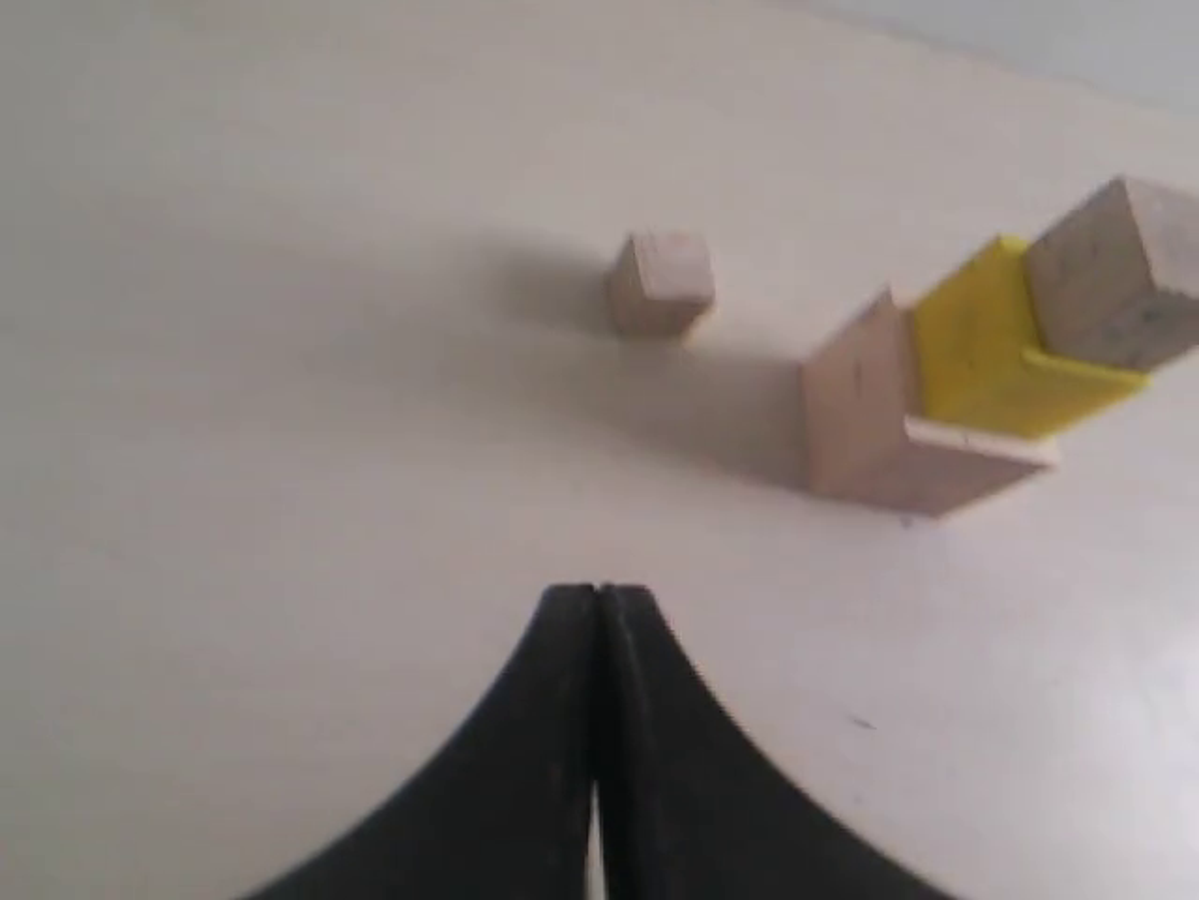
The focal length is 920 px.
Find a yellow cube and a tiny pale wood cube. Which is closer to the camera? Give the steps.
Yellow cube: at (988, 375), depth ≈ 36.0 cm
Tiny pale wood cube: at (660, 282), depth ≈ 43.4 cm
Comparison: 36.0 < 43.4
Closer to the camera: yellow cube
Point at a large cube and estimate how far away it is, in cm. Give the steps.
Location: (875, 454)
Opposite edges: (811, 357), (970, 502)
Apparent size = √((970 - 811)² + (502 - 357)²) = 215 px
Real size ≈ 10.4 cm
Depth = focal length × real size / apparent size = 920 × 10.4 / 215 = 44.5 cm
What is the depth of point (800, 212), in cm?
54.1
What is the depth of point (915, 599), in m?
0.450
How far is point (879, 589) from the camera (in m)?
0.446
